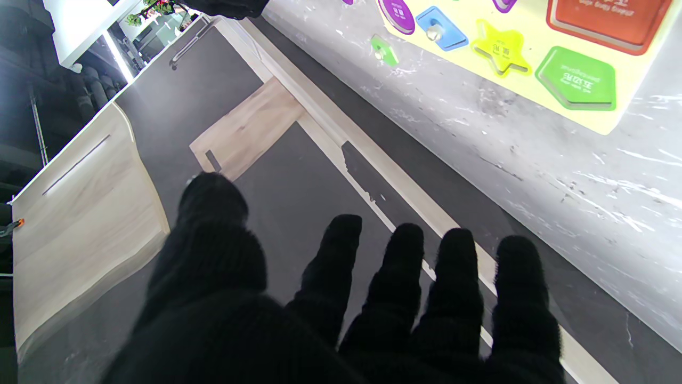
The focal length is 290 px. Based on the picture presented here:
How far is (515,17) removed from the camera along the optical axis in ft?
0.567

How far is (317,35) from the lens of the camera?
1.862ft

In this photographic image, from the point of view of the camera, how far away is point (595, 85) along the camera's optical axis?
16.5 centimetres

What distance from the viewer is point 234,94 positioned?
0.830m

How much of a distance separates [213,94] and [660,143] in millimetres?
935

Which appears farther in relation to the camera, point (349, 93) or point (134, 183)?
point (134, 183)

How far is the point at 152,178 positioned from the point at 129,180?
0.305 ft

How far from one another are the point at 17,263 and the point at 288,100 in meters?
1.124

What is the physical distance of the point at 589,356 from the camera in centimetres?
40.1

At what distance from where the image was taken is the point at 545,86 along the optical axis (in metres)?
0.196

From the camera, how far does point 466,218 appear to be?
1.698 feet

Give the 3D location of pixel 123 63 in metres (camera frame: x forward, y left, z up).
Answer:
(1.922, 1.472, 0.833)

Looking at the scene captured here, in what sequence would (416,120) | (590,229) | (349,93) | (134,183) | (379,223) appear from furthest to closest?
(134,183) > (349,93) > (379,223) > (416,120) > (590,229)

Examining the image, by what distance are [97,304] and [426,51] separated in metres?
1.013

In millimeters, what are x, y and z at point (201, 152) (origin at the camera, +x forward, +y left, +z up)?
(810, 398, 99)

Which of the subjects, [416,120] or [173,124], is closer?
[416,120]

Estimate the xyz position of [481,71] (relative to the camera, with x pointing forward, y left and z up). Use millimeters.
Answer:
(239, -113, 96)

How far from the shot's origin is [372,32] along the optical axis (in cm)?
36.2

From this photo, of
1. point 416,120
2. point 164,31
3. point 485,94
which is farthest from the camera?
point 164,31

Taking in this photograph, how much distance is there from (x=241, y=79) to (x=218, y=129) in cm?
16.2

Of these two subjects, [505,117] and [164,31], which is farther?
[164,31]

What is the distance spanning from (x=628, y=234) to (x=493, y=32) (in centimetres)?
22.2

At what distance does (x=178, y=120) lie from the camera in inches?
34.64
